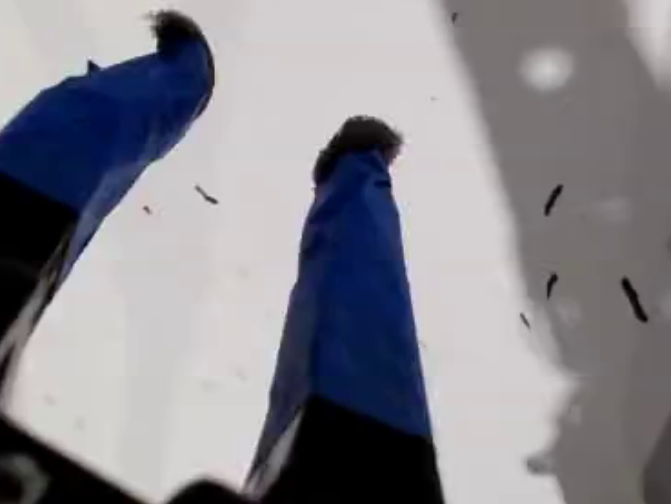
Is the surface at <151, 388> nearer the camera than the surface at <48, 75> is? Write 1 for yes and 0 for no.
0
Compute the depth of the surface at <275, 262> in camera coordinates. Roughly is fine. Answer in a sentence.
Looking through the camera, the surface at <275, 262> is about 34 cm away.
Which sits further from the lens, the surface at <626, 310> or the surface at <237, 368>? Answer in a sentence.
Depth comparison of the surface at <237, 368> and the surface at <626, 310>: the farther is the surface at <237, 368>.
Tell me how far it is between the surface at <626, 310> and the surface at <237, 368>. Roughly is fine. Answer in a sentence.
Taking depth into account, the surface at <626, 310> and the surface at <237, 368> are 16 cm apart.
Depth to the surface at <606, 432>, please. Roughly is fine. Answer in a sentence.
The surface at <606, 432> is at a depth of 32 cm.
Estimate how far from the lens the surface at <260, 188> is. Roughly is fine. Answer in a sentence.
Relative to the camera, the surface at <260, 188> sits at a depth of 33 cm.
What's the distance between the surface at <260, 188> and the surface at <606, 432>? Roughly is fine. Answer in a sentence.
The distance of the surface at <260, 188> from the surface at <606, 432> is about 15 cm.
